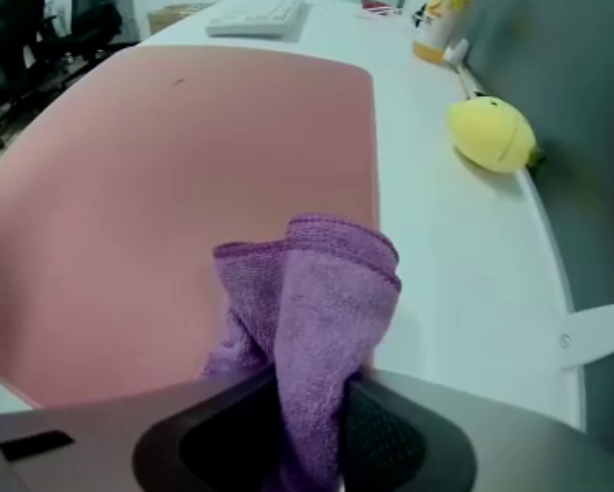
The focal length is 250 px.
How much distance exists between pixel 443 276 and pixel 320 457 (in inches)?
5.29

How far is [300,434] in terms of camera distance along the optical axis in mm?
80

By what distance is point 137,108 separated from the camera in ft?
0.704

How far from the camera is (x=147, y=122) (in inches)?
8.06

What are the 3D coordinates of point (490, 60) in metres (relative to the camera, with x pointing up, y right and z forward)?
(0.292, 0.286, 0.288)

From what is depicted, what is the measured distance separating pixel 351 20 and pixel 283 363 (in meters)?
0.686

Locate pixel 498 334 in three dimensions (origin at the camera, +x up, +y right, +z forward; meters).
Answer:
(-0.061, 0.131, 0.142)

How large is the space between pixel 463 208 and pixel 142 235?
248 mm

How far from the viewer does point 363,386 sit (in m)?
0.078

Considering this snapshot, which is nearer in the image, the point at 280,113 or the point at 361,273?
the point at 361,273

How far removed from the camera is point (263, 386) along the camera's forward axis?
8.2cm

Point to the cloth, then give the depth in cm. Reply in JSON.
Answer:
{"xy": [307, 324], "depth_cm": 9.5}

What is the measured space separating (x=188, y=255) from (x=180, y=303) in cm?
3.1

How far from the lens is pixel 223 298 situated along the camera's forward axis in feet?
0.449

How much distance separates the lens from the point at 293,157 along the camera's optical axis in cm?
19.7

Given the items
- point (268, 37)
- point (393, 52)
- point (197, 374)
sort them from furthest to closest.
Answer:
point (393, 52) > point (268, 37) > point (197, 374)

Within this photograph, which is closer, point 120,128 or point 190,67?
point 120,128

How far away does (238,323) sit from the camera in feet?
0.373
